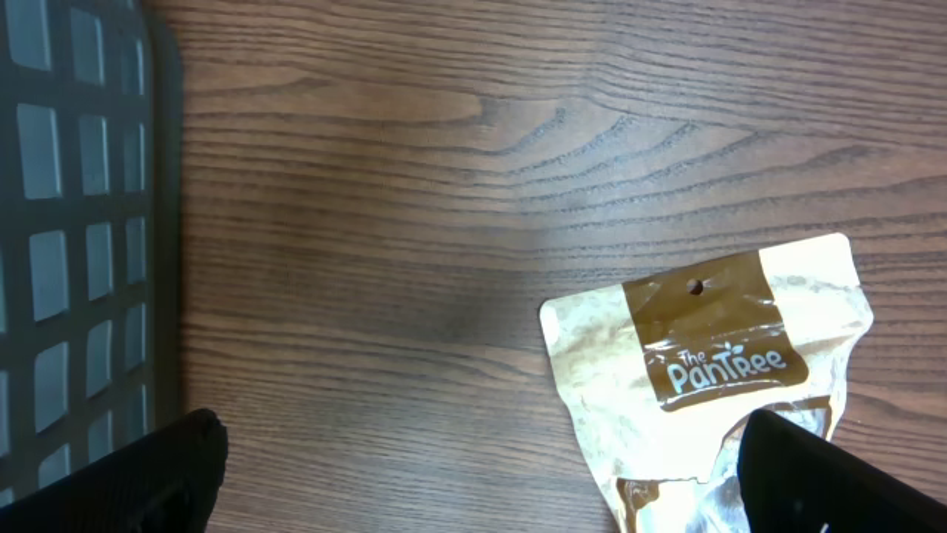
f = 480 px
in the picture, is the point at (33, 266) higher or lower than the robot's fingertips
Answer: Higher
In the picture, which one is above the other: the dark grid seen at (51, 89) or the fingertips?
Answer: The dark grid seen at (51, 89)
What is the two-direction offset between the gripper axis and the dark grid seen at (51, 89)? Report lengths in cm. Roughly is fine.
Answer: Left 12 cm, then up 6 cm
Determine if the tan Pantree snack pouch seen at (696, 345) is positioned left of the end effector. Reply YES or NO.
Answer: NO
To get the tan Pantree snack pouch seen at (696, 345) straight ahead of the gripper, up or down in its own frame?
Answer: Down
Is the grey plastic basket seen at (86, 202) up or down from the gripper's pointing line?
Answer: Up
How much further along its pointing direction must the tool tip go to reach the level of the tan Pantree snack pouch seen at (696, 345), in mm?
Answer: 136 mm
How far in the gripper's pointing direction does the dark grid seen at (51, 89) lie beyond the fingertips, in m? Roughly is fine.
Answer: 0.08 m
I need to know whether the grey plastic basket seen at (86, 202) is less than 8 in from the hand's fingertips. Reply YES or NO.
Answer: YES
